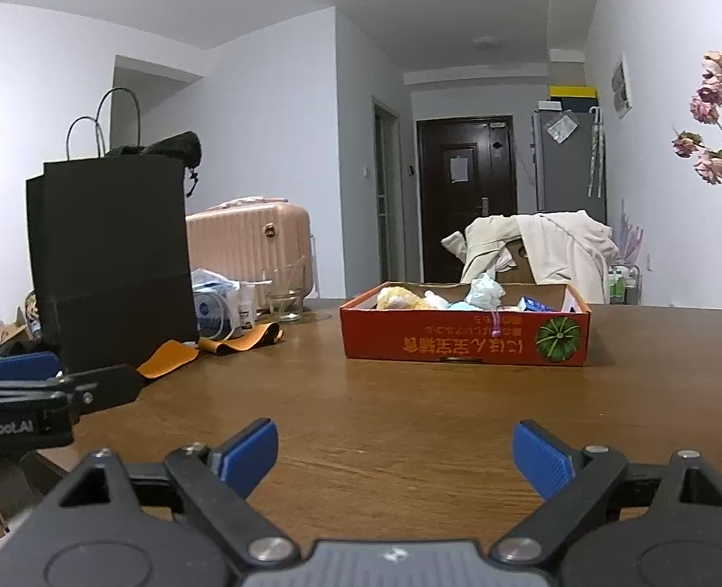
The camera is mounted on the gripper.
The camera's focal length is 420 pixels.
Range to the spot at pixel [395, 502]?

265 mm

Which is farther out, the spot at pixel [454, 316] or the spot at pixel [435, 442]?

the spot at pixel [454, 316]

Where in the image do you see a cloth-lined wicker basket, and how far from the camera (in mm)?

not visible

